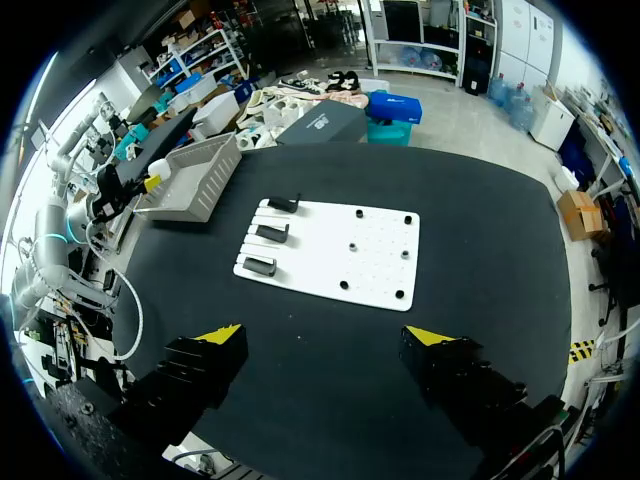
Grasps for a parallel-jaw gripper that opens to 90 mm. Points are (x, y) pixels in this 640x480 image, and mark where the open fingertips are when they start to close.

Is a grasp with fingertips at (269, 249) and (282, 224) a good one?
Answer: Yes

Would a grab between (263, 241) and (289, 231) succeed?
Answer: No

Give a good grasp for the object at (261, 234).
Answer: [[272, 248], [280, 226]]

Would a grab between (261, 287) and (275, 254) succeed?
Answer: Yes

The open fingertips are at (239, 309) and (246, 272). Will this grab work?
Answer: No

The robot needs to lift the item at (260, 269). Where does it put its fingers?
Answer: [[260, 281], [268, 257]]

